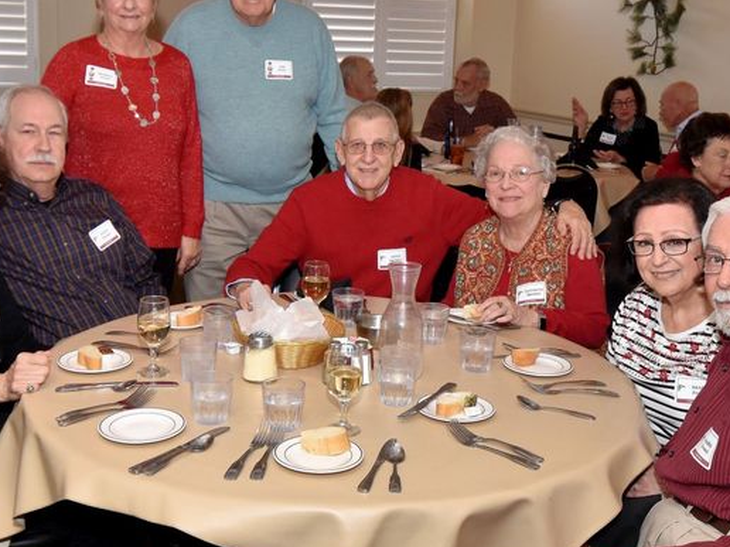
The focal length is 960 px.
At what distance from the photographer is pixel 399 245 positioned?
3.37 metres

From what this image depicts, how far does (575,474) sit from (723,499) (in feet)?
1.03

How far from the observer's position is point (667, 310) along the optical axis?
252 cm

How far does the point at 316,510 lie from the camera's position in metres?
1.71

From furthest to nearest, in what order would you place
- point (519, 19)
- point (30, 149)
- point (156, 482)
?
point (519, 19)
point (30, 149)
point (156, 482)

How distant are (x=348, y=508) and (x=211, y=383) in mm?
479

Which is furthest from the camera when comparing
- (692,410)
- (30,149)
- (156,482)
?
(30,149)

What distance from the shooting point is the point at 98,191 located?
3.15m

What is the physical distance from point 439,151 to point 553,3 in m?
2.62

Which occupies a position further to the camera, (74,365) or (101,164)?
(101,164)

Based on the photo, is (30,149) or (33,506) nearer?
(33,506)

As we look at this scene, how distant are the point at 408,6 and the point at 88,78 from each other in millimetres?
6262

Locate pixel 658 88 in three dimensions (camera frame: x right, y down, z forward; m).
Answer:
(2.43, -1.53, 7.90)

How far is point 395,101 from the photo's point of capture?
655 cm

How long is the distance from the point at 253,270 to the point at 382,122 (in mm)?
665

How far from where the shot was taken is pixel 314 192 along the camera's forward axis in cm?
336

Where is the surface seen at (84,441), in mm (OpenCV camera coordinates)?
(-563, 337, 1925)

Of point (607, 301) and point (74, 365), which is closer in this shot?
point (74, 365)

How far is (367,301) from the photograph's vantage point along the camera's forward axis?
305 centimetres

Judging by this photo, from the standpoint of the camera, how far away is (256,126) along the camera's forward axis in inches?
149

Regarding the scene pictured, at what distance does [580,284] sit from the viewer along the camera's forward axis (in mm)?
2938

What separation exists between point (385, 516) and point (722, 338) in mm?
902

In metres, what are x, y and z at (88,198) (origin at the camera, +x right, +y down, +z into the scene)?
(-0.90, -0.24, 3.10)
